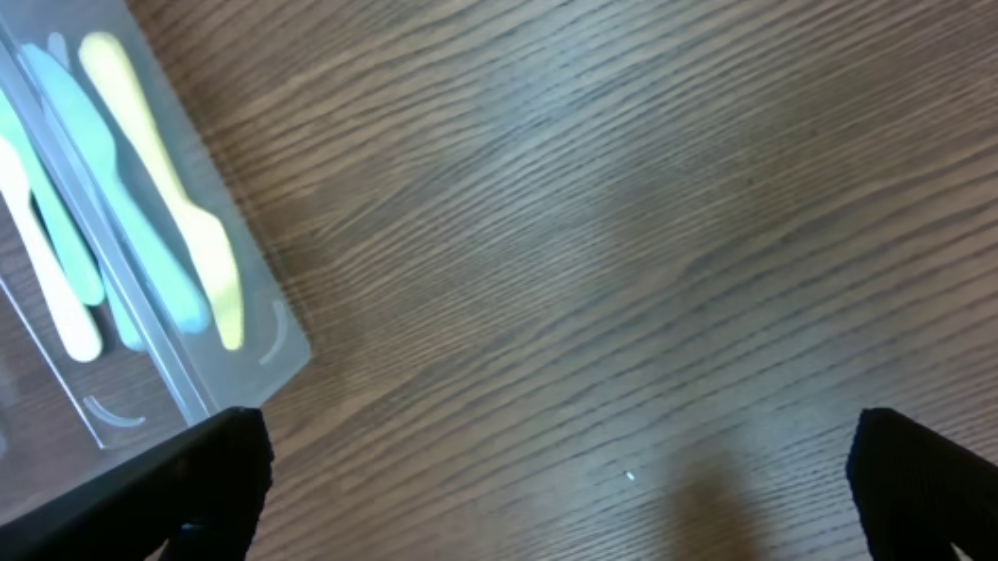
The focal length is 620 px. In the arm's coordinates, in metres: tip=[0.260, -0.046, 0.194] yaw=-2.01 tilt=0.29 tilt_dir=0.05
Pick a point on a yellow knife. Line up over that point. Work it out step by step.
Yellow knife: pixel (104, 57)
Spot straight below the gripper: (610, 217)
Error right in the image ≈ -0.255 m
Error up in the image ≈ 0.076 m
Image right, in the arm's axes = (cos(yaw), sin(yaw)) = (cos(-2.01), sin(-2.01)) = (-0.425, -0.905)
Image up, in the arm's axes = (-sin(yaw), cos(yaw)) = (0.905, -0.425)
Move = error right × image right + error up × image up = -0.255 × (-0.425, -0.905) + 0.076 × (0.905, -0.425) = (0.177, 0.198) m
Target = tip + move = (0.260, -0.046) + (0.177, 0.198) = (0.437, 0.152) m
Length of the move = √(0.177² + 0.198²) = 0.266 m
Lined up already (within 0.02 m)? 0.266 ≥ 0.02, so no
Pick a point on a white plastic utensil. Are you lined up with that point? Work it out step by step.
White plastic utensil: pixel (70, 316)
Spot straight below the gripper: (610, 217)
Error right in the image ≈ -0.301 m
Error up in the image ≈ -0.065 m
Image right, in the arm's axes = (cos(yaw), sin(yaw)) = (cos(-2.01), sin(-2.01)) = (-0.425, -0.905)
Image up, in the arm's axes = (-sin(yaw), cos(yaw)) = (0.905, -0.425)
Move = error right × image right + error up × image up = -0.301 × (-0.425, -0.905) + (-0.065) × (0.905, -0.425) = (0.069, 0.300) m
Target = tip + move = (0.260, -0.046) + (0.069, 0.300) = (0.329, 0.254) m
Length of the move = √(0.069² + 0.300²) = 0.308 m
Lined up (within 0.02 m)? 0.308 ≥ 0.02, so no
